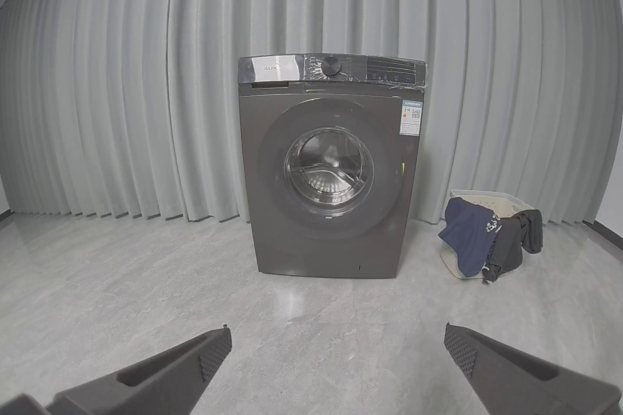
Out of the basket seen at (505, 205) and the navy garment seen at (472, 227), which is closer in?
The navy garment.
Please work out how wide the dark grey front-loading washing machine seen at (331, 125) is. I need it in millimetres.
584 millimetres.
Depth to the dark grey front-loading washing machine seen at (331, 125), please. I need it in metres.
0.694 metres.
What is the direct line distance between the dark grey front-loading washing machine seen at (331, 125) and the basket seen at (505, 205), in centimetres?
97.9 centimetres.
